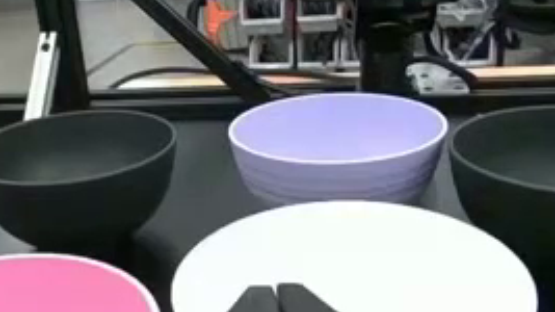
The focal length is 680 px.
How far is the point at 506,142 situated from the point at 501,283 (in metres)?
0.214

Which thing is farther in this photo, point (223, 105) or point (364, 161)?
point (223, 105)

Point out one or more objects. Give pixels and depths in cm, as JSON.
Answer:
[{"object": "white bowl", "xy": [371, 288], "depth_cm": 32.9}]

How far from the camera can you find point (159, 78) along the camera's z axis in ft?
2.975

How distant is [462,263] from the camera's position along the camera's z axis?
0.310 m

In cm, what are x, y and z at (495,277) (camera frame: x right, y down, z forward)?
(9.0, 5.1, 28.9)

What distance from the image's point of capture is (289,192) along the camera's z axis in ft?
1.389

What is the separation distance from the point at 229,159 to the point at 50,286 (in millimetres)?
313

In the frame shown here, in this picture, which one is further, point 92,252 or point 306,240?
point 92,252

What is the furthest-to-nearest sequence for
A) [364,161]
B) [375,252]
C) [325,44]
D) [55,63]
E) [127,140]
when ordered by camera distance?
1. [325,44]
2. [55,63]
3. [127,140]
4. [364,161]
5. [375,252]

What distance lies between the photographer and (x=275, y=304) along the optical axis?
0.310 ft

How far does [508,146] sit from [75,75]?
48.6 cm

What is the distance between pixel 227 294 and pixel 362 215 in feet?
0.287

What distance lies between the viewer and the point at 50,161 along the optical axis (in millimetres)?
511

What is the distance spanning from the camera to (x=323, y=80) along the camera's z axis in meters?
0.826

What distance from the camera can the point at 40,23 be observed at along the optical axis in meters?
0.736

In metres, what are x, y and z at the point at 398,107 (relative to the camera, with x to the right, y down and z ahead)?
(0.087, -0.035, 0.513)

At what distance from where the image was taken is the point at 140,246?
0.472 m
